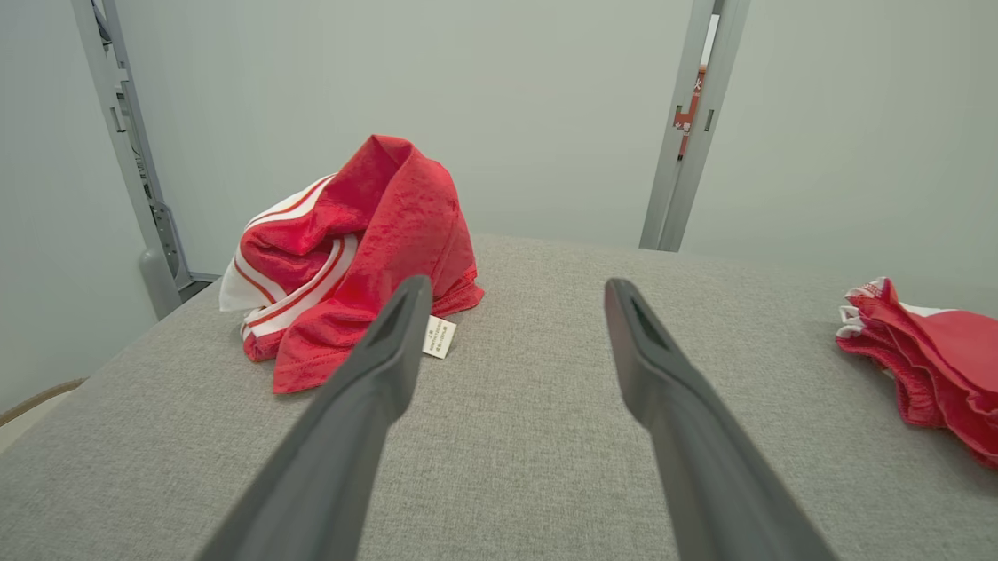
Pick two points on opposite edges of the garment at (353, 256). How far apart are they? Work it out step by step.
Real span: about 16.5 cm
Edge pixels: (250, 309), (459, 202)
Span in the image = sqrt((459 - 250)^2 + (309 - 202)^2) = 235 px
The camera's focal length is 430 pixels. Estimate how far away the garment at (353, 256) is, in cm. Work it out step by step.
Depth = focal length * real span / span in the image = 430 * 16.5 / 235 = 30.2 cm
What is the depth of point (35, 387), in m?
0.526
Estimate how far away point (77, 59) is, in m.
0.523
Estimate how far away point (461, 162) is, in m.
0.781
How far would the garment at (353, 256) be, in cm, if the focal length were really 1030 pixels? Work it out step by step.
Depth = focal length * real span / span in the image = 1030 * 16.5 / 235 = 72.3 cm
